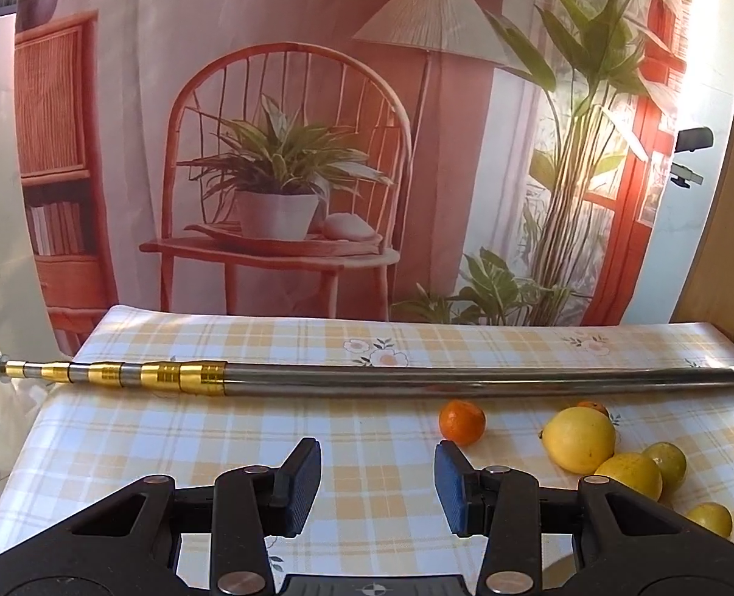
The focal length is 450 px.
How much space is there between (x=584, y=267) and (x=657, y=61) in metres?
0.42

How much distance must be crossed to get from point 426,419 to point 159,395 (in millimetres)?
232

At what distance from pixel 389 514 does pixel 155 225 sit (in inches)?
25.50

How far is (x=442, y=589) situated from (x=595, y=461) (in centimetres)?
30.5

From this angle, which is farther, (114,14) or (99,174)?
(99,174)

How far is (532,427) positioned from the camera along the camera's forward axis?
1.199 feet

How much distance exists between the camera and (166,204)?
28.02 inches

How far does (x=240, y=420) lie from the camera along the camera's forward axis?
0.35 metres

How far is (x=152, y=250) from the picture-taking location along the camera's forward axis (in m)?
0.75

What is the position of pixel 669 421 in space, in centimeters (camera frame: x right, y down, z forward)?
(30.8, 11.9, 37.8)

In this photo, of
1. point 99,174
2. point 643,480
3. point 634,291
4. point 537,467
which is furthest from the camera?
point 634,291

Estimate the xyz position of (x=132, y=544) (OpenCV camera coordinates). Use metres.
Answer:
(-0.040, 0.041, 0.062)

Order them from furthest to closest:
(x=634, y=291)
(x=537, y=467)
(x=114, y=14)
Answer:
(x=634, y=291) > (x=114, y=14) > (x=537, y=467)

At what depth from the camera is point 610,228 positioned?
0.75 meters

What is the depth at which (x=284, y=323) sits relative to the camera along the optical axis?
497 millimetres

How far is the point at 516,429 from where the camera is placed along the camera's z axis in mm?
364

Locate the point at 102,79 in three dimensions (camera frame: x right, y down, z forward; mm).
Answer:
(-423, -364, 585)

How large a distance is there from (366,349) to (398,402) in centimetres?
9.0

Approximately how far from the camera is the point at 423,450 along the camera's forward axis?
336 millimetres

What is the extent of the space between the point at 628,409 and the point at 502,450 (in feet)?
0.54

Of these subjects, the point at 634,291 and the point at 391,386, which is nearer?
the point at 391,386

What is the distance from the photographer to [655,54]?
595 mm

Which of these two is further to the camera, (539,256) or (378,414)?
(539,256)
